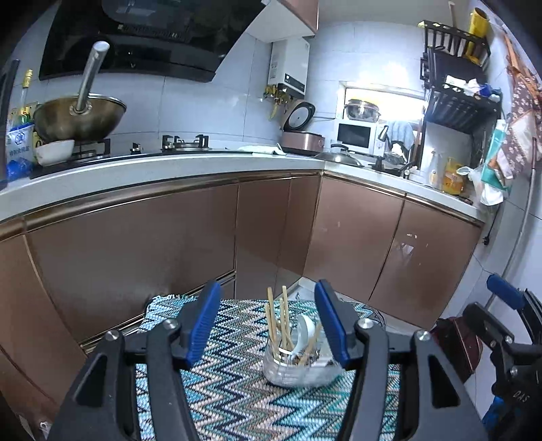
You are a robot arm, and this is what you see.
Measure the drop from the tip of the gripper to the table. roughly 29.3cm
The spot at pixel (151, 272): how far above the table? roughly 7.6cm
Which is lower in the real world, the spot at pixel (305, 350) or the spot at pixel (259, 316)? the spot at pixel (259, 316)
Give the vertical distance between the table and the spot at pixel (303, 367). roughly 8.2cm
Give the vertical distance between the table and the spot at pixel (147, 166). roughly 32.3cm
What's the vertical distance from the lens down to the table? roughly 37.8cm
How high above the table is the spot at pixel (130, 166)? roughly 32.9cm
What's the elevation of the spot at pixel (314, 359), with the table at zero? roughly 8.8cm
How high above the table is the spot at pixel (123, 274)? roughly 10.0cm
